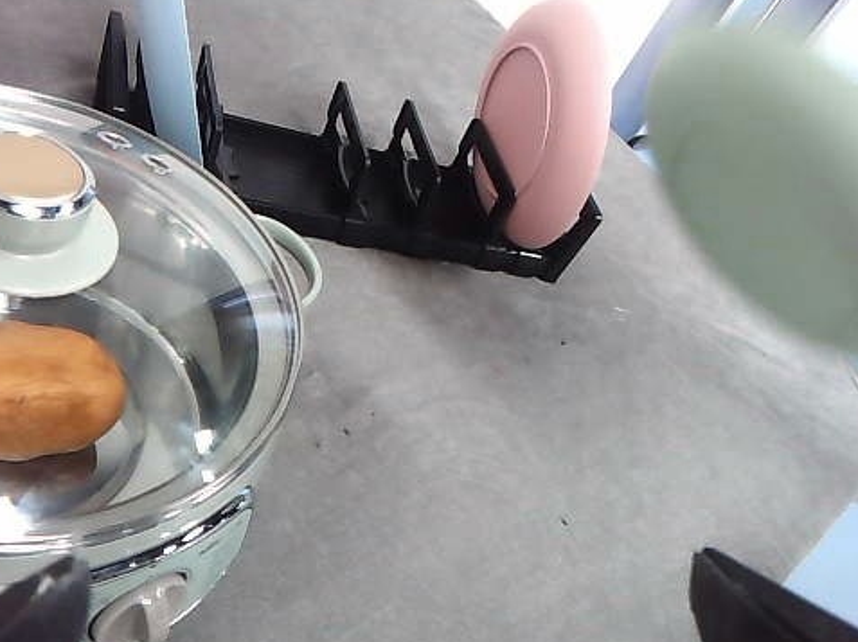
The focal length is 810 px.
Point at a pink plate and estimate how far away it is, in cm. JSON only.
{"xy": [545, 119], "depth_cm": 63.6}
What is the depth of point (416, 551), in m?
0.503
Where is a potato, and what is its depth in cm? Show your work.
Location: (8, 389)
Opposite edges: (7, 321), (7, 461)
Span in the image = 461 − 321 = 140 px
Actual span ≈ 6.2 cm
Depth = focal length × actual span ÷ span in the image = 810 × 6.2 ÷ 140 = 35.9 cm
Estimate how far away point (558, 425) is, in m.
0.636
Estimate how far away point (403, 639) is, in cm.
46.2
